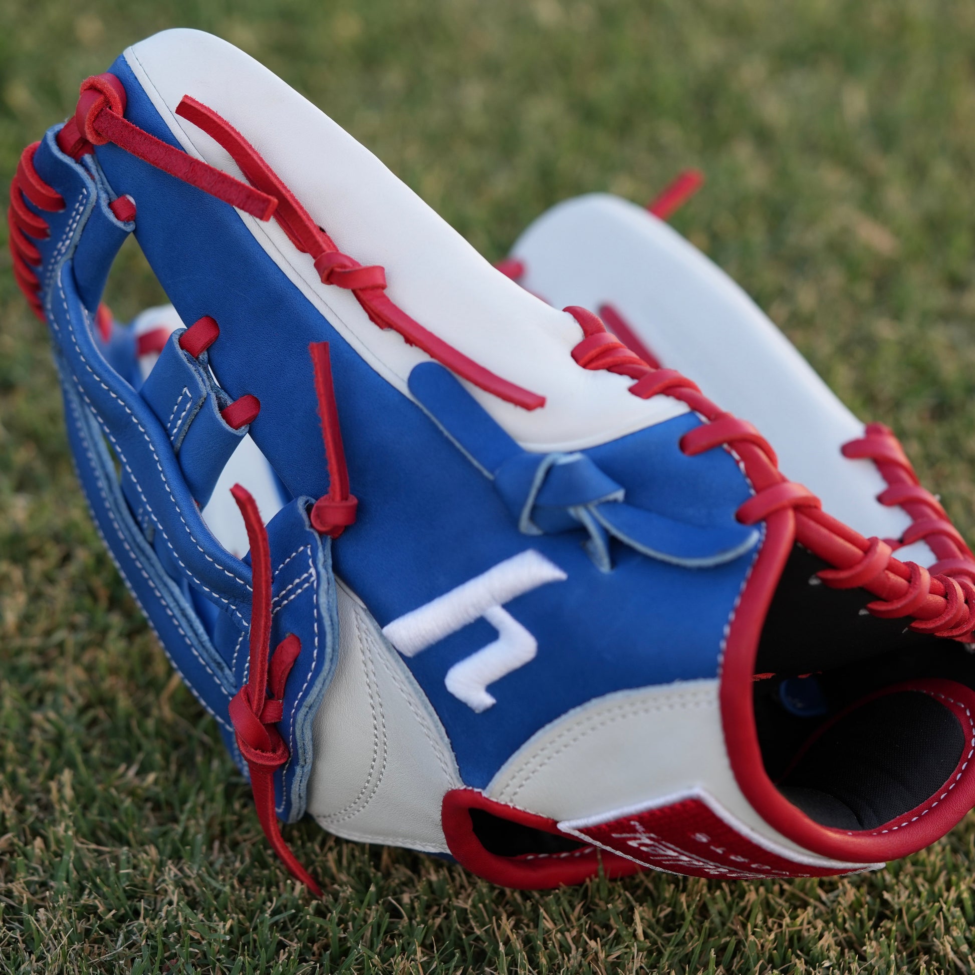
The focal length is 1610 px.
1. Estimate the camera's range to the white embroidered letter.
a. 43.0 inches
b. 69.3 inches
c. 26.7 inches
d. 16.5 inches
d
2. Please tell me how long the white embroidered letter is.
a. 0.8 inches
b. 1.8 inches
b
